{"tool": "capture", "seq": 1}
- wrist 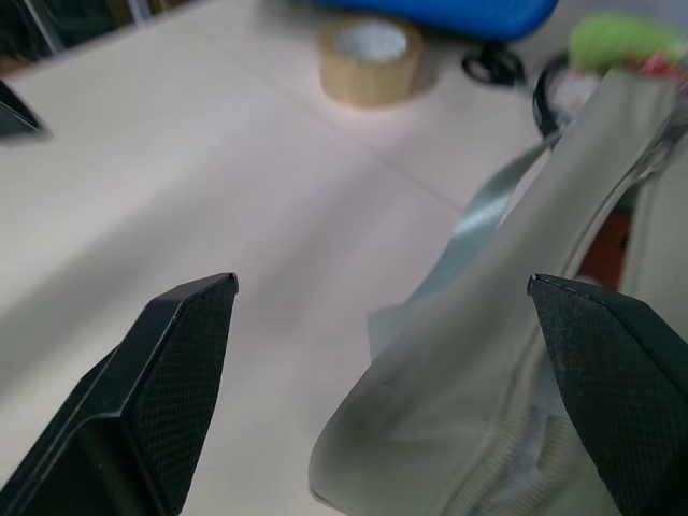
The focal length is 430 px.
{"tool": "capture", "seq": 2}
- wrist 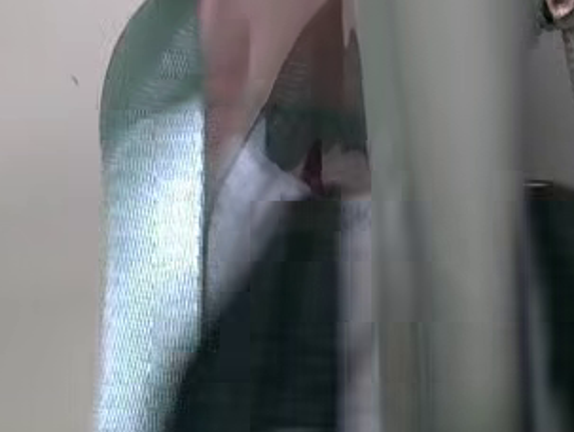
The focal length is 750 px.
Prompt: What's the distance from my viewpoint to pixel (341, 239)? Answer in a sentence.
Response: Relative to the camera, pixel (341, 239) sits at a depth of 0.077 m.

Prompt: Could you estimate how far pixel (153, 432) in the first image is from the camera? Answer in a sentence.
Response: Judging by eye, pixel (153, 432) in the first image is 0.061 m from the camera.

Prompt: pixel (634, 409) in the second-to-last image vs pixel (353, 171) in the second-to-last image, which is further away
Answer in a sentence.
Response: From the camera's viewpoint, the farther of pixel (634, 409) in the second-to-last image and pixel (353, 171) in the second-to-last image is pixel (353, 171) in the second-to-last image.

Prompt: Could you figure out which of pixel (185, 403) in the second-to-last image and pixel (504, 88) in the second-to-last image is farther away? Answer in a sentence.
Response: Out of pixel (185, 403) in the second-to-last image and pixel (504, 88) in the second-to-last image, the one further from the camera is pixel (504, 88) in the second-to-last image.

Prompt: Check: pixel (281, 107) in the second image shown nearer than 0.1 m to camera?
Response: no

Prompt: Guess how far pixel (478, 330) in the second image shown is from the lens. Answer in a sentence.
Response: Pixel (478, 330) in the second image shown has a depth from the camera of 0.071 m.

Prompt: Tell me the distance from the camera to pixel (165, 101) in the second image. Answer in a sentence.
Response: Pixel (165, 101) in the second image is at a depth of 0.146 m.

